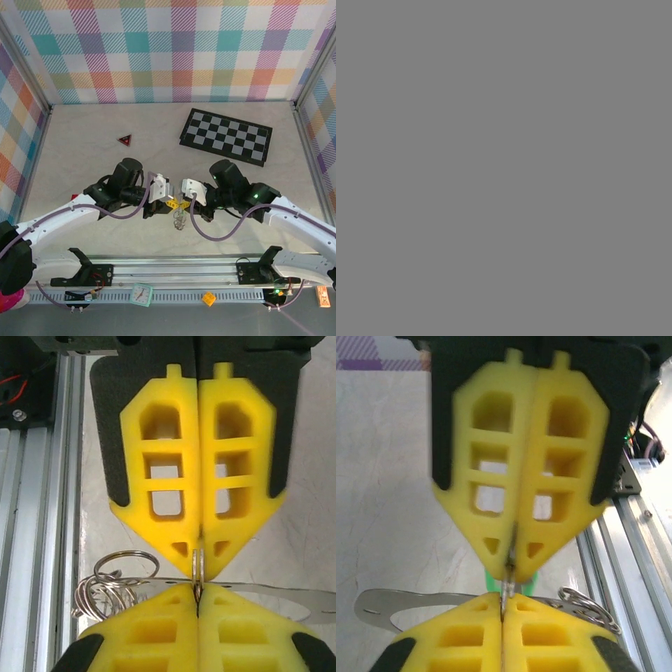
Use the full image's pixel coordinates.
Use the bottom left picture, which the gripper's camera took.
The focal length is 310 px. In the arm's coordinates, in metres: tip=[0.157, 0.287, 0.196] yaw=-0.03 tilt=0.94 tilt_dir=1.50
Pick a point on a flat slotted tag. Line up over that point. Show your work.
Flat slotted tag: at (312, 604)
Going straight down, the gripper lands at: (183, 630)
Gap right in the picture ≈ 0.112 m
Gap up in the picture ≈ 0.019 m
Picture right, in the arm's axes = (cos(yaw), sin(yaw)) = (cos(-0.03), sin(-0.03)) = (1.000, -0.030)
Picture up, in the arm's axes = (-sin(yaw), cos(yaw)) = (0.030, 1.000)
Move = gap right × picture right + gap up × picture up = 0.112 × (1.000, -0.030) + 0.019 × (0.030, 1.000) = (0.113, 0.016) m
New position = tip + move = (0.157, 0.287) + (0.113, 0.016) = (0.270, 0.303) m
Length of the move = √(0.113² + 0.016²) = 0.114 m
Lined up already (within 0.02 m)? 0.114 ≥ 0.02, so no
